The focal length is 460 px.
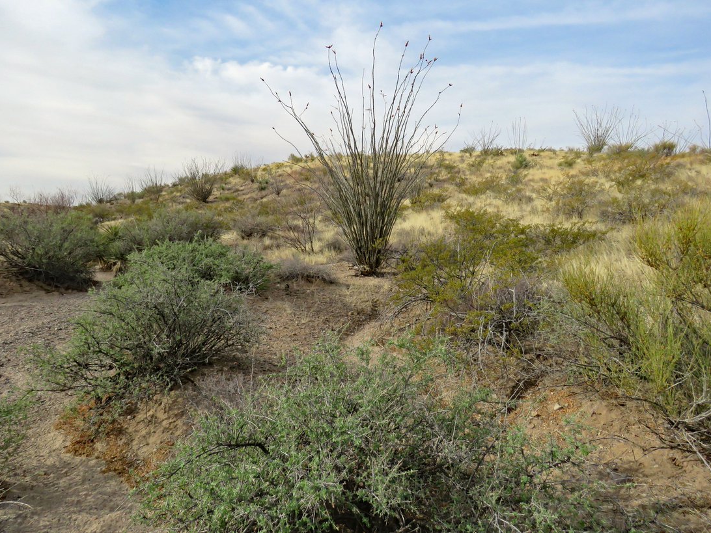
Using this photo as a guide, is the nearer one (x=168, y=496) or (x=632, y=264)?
(x=168, y=496)

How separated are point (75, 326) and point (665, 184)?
1478cm

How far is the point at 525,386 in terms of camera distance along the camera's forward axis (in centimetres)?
398

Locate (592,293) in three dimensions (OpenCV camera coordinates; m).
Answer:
(1.69, 0.19, 3.34)

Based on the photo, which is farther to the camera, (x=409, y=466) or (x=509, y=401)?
(x=509, y=401)

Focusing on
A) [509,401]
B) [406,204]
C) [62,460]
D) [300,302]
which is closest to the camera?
[509,401]

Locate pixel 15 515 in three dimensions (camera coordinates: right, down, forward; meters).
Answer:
(-1.98, 1.45, 2.67)

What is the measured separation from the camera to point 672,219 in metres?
3.87

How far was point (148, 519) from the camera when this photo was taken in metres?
2.33

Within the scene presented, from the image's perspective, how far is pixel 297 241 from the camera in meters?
11.5

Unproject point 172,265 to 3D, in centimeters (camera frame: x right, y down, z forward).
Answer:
(-250, -2, 628)

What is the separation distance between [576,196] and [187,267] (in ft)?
36.9

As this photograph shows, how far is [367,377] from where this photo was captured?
244 cm

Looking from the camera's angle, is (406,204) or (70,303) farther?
(406,204)

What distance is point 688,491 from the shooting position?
254 centimetres

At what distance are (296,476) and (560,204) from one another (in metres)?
12.8

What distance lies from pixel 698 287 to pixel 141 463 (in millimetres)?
4081

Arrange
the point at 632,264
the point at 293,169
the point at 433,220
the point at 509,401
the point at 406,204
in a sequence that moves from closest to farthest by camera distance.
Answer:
the point at 509,401 < the point at 632,264 < the point at 433,220 < the point at 406,204 < the point at 293,169

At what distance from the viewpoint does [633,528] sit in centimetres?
205

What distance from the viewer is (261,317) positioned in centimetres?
545

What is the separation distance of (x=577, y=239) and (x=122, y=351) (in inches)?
272

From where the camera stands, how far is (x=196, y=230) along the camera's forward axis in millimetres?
11146

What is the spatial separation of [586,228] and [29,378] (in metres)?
9.28
